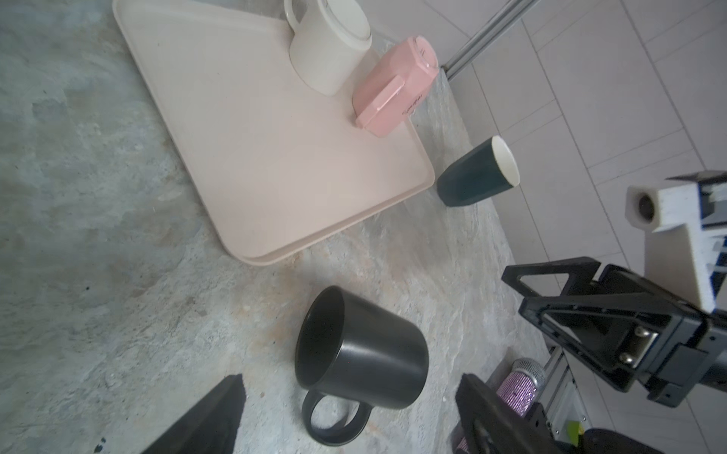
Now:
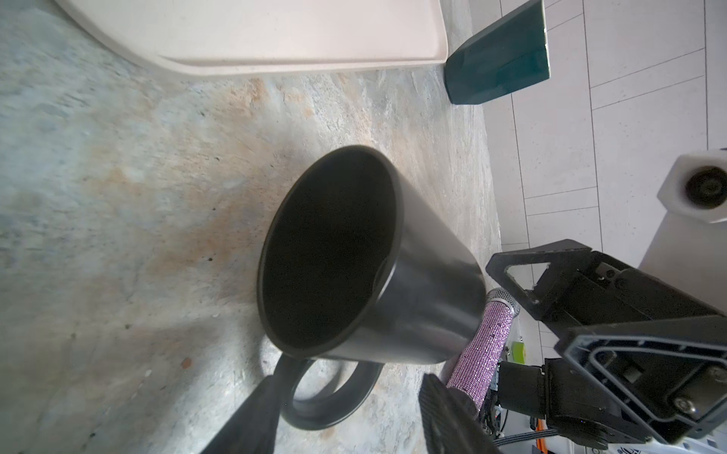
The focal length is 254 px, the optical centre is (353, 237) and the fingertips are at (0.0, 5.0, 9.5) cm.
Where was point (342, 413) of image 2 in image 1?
[344, 439]
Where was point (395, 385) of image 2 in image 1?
[397, 435]
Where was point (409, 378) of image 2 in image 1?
[411, 432]
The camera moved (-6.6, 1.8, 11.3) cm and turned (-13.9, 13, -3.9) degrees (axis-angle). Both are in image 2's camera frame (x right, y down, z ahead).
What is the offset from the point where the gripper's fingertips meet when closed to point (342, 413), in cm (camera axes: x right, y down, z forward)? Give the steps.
Same point in image 1: (344, 439)
Lens distortion: small
Corrected for the turn = (344, 439) rotated by (13.9, -13, 3.9) degrees = (280, 356)
Disparity in x = 280 − 342 = -62 px
Pixels from centre = 280 − 353 = -73 px
Depth = (focal length × move right − pixels from centre × move ahead) ÷ disparity = (254 × (-6.6) − (-73) × 11.3) ÷ (-62) = (-1676.4 − (-824.9)) ÷ (-62) = -851.5 ÷ (-62) = 13.7 cm
Right of the camera ≈ -0.6 cm
Down from the camera ≈ 8.8 cm
Offset = (right, down, depth) − fingertips = (-0.6, 8.8, 13.7) − (0.0, 5.0, 9.5) = (-0.6, 3.8, 4.2) cm
Is that point where the fingertips would close? no
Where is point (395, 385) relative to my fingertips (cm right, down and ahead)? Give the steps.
Same point in image 1: (397, 435)
Lens distortion: small
Corrected for the turn = (397, 435) rotated by (13.9, -13, 3.9) degrees = (327, 350)
Disparity in x = 327 − 395 = -68 px
Pixels from centre = 327 − 353 = -26 px
Depth = (focal length × move right − pixels from centre × move ahead) ÷ disparity = (254 × (-6.6) − (-26) × 11.3) ÷ (-68) = (-1676.4 − (-293.8)) ÷ (-68) = -1382.6 ÷ (-68) = 20.3 cm
Right of the camera ≈ 3.4 cm
Down from the camera ≈ 11.0 cm
Offset = (right, down, depth) − fingertips = (3.4, 11.0, 20.3) − (0.0, 5.0, 9.5) = (3.4, 6.0, 10.8) cm
Is that point where the fingertips would close? no
